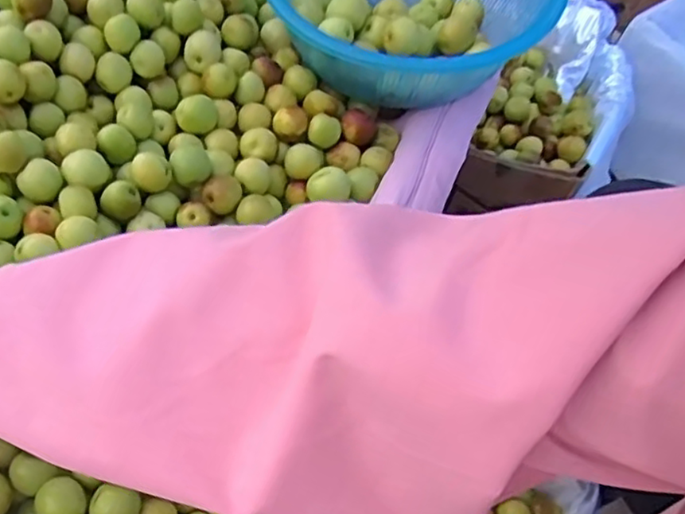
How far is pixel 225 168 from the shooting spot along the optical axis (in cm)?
57.1

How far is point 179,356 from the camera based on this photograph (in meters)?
0.251

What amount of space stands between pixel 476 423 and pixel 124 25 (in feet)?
1.708

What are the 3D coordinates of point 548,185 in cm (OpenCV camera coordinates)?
(28.1, -9.1, 96.9)

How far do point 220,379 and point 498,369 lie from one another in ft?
0.357

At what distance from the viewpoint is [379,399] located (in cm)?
21.8

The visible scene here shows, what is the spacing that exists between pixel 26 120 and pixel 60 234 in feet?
0.423

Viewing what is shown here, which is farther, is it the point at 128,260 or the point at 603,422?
the point at 128,260

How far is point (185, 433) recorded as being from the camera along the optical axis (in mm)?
243

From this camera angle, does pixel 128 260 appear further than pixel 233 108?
No

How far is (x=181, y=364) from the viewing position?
0.250 metres

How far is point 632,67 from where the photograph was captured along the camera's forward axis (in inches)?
45.03

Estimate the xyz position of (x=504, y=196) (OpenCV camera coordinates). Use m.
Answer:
(0.227, -0.080, 0.987)

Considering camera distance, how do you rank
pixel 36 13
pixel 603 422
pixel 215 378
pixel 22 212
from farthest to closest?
pixel 36 13, pixel 22 212, pixel 215 378, pixel 603 422

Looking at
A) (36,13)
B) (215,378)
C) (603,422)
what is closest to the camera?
(603,422)

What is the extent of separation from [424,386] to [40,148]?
0.436 metres

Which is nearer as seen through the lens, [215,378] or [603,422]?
[603,422]

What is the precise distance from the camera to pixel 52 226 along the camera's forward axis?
470mm

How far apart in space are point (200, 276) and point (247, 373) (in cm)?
4.5

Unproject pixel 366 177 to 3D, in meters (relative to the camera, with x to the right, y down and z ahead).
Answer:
(0.018, -0.071, 0.620)

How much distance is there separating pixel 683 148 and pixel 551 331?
105.9 cm

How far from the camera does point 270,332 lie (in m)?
0.249

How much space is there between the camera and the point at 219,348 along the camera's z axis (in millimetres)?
250
